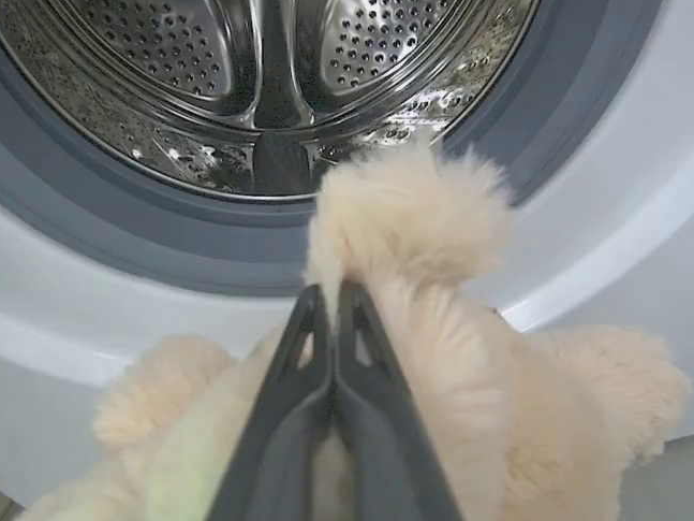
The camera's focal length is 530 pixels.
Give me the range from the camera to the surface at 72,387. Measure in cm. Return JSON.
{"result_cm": 32}
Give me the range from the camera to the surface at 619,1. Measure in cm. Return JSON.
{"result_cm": 23}
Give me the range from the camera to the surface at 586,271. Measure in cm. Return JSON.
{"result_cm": 33}
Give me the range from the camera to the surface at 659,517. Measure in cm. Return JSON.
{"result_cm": 47}
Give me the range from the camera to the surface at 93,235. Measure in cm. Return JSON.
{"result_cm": 27}
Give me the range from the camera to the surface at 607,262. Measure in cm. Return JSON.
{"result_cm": 32}
